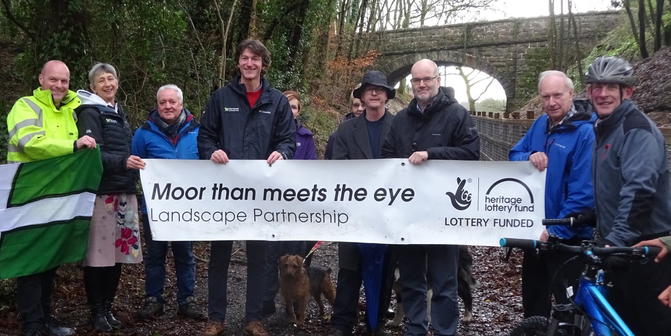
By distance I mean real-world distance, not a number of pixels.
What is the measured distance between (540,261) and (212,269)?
2.69 meters

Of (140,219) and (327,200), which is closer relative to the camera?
(327,200)

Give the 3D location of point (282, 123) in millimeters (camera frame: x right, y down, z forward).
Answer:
(-464, -389, 5012)

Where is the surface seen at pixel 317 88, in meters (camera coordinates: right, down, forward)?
(-0.70, -3.11, 22.36)

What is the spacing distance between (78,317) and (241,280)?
238 cm

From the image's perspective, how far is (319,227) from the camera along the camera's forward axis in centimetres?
490

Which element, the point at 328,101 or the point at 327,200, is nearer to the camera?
the point at 327,200

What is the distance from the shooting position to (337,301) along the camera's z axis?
5.05 metres

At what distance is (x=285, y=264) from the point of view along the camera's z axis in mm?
5855

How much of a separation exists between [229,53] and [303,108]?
5.92 meters

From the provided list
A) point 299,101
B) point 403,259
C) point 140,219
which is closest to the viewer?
point 403,259

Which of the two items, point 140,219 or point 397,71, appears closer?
point 140,219

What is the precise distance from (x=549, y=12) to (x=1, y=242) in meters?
22.0

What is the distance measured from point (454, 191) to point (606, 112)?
1.54 m

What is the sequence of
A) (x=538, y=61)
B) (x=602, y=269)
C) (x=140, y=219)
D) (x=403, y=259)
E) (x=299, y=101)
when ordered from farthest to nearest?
(x=538, y=61), (x=140, y=219), (x=299, y=101), (x=403, y=259), (x=602, y=269)

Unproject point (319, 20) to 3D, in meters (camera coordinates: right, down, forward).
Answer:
(-0.48, -4.48, 17.28)

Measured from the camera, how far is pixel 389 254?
5.10m

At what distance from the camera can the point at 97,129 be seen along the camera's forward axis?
5.09 meters

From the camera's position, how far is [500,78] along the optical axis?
31.5 m

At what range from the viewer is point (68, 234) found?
16.2 ft

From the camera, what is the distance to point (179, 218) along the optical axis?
16.2 ft

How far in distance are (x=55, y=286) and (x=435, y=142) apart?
4457mm

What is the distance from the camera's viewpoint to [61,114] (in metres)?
4.91
